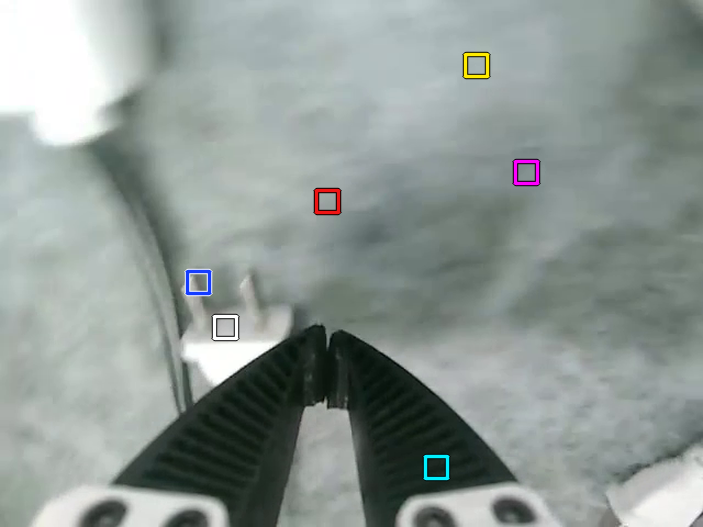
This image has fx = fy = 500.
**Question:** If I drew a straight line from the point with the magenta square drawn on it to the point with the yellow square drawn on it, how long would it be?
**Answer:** 27mm

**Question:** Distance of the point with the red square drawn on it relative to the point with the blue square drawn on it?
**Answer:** 43mm

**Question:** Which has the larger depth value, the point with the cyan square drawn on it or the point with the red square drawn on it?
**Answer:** the point with the red square drawn on it

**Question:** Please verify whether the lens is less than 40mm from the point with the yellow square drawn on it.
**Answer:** no

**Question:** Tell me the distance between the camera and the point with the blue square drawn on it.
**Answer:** 132mm

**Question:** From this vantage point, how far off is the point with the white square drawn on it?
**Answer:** 136mm

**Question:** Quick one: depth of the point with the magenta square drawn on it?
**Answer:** 112mm

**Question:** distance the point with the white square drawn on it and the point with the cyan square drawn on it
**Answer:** 72mm

